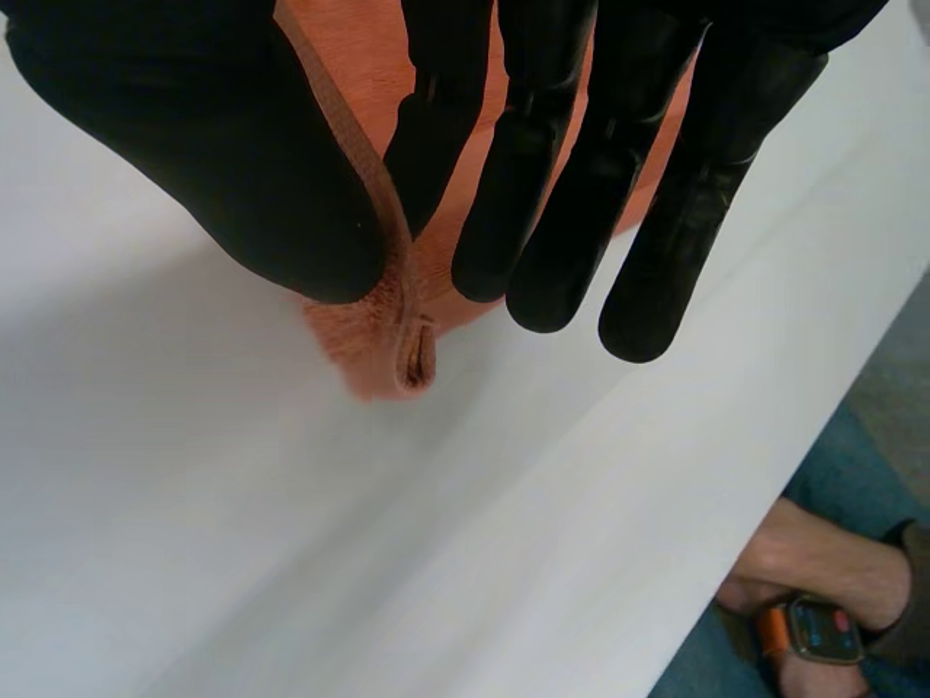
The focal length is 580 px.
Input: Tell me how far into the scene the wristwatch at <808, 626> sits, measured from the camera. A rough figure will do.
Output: approx. 39cm
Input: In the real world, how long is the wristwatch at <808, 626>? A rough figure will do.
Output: approx. 7cm
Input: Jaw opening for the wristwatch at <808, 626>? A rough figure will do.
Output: approx. 4cm
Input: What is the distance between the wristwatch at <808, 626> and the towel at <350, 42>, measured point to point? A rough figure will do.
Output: approx. 46cm
